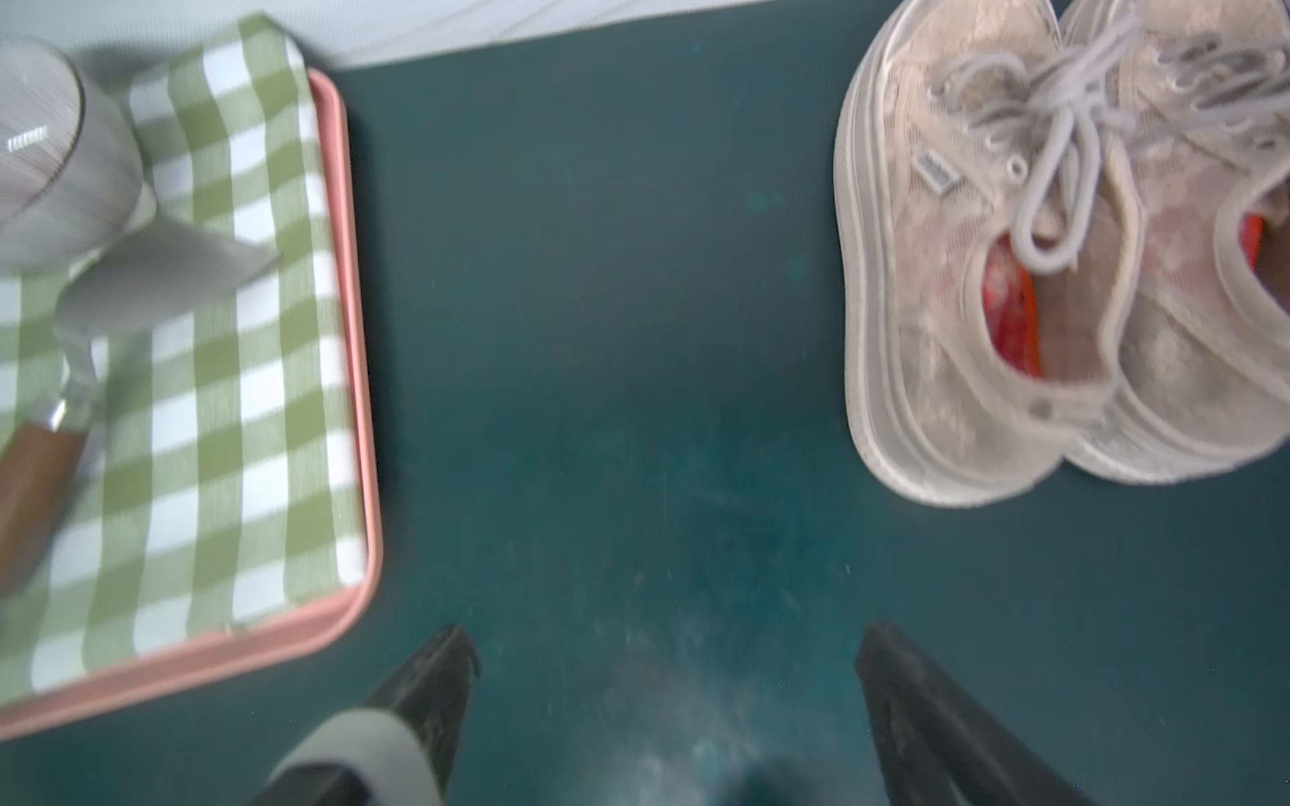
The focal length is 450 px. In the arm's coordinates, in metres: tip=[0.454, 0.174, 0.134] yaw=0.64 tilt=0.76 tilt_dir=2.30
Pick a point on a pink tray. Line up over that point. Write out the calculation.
Pink tray: at (360, 350)
Where the gripper would land: (673, 592)
Error right in the image ≈ -0.161 m
Error up in the image ≈ 0.107 m
Image right, in the arm's axes = (cos(yaw), sin(yaw)) = (cos(0.64), sin(0.64)) = (0.802, 0.597)
Image up, in the arm's axes = (-sin(yaw), cos(yaw)) = (-0.597, 0.802)
Move = error right × image right + error up × image up = -0.161 × (0.802, 0.597) + 0.107 × (-0.597, 0.802) = (-0.193, -0.010) m
Target = tip + move = (0.454, 0.174) + (-0.193, -0.010) = (0.261, 0.164) m
Distance to move = √((-0.193)² + (-0.010)²) = 0.193 m
Already lined up (within 0.02 m)? 0.193 ≥ 0.02, so no
